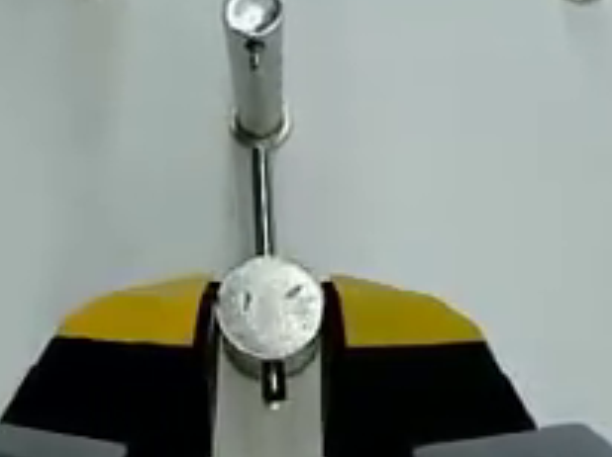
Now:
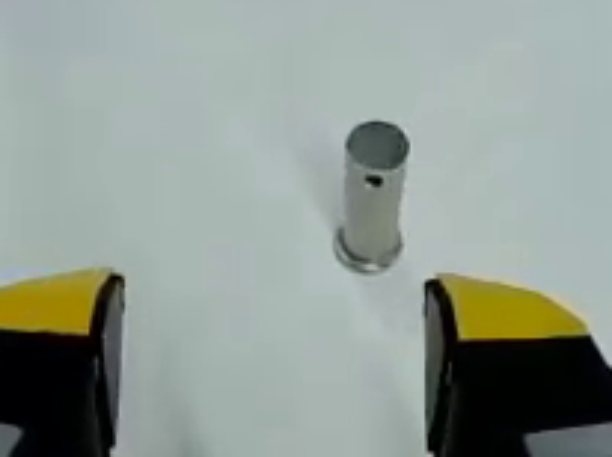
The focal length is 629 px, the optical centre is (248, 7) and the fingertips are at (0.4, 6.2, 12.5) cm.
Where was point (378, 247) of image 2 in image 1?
out of view
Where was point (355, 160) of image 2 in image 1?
out of view
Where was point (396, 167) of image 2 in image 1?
out of view
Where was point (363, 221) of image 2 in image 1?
out of view
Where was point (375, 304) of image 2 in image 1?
[572, 29]
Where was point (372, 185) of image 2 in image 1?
out of view
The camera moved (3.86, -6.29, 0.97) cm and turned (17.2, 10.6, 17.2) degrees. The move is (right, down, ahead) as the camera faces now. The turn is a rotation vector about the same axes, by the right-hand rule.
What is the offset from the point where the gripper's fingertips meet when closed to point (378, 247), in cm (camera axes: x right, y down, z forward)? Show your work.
In image 1: out of view, so can't triangulate
Depth ≈ 20.6 cm
Right of the camera ≈ 4.6 cm
Down from the camera ≈ 8.4 cm
From the fingertips = (right, down, depth) − fingertips = (4.6, 8.4, 20.6) − (0.4, 6.2, 12.5) = (4.2, 2.2, 8.1) cm
Is that point where the fingertips would close? no
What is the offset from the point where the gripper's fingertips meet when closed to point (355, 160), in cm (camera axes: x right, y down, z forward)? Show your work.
In image 1: out of view, so can't triangulate
Depth ≈ 17.8 cm
Right of the camera ≈ 3.1 cm
Down from the camera ≈ 4.5 cm
From the fingertips = (right, down, depth) − fingertips = (3.1, 4.5, 17.8) − (0.4, 6.2, 12.5) = (2.7, -1.7, 5.3) cm
Is that point where the fingertips would close? no
